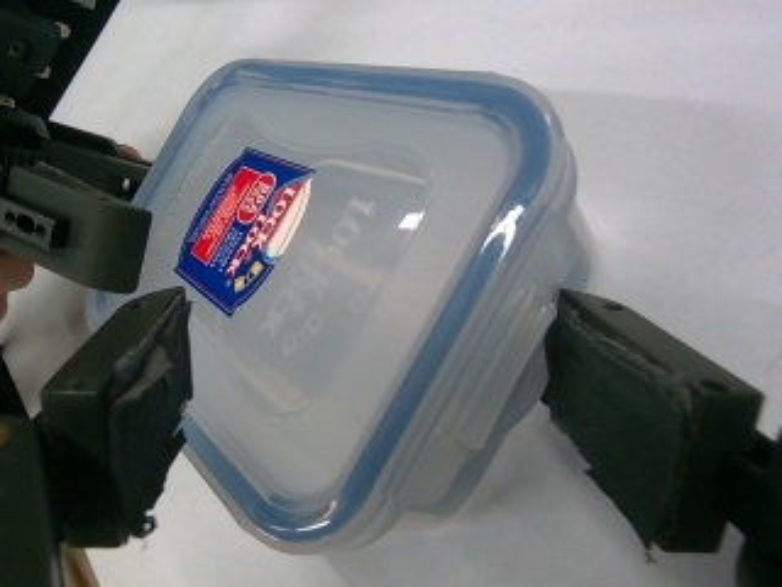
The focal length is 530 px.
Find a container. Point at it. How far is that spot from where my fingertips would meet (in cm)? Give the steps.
Where the fingertips would meet: at (363, 324), depth ≈ 11.2 cm
Container: at (355, 191), depth ≈ 10.3 cm
Ahead = object depth - fingertip depth = 10.3 - 11.2 = -0.9 cm
Right of the fingertips ≈ -0.2 cm
Down from the fingertips ≈ -2.6 cm
Total distance = sqrt(ahead^2 + right^2 + down^2) = sqrt((-0.9)^2 + (-0.2)^2 + (-2.6)^2) = 2.8 cm
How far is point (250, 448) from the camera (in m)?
0.10
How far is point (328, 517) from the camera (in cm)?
8.5
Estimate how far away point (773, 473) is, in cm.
5.6
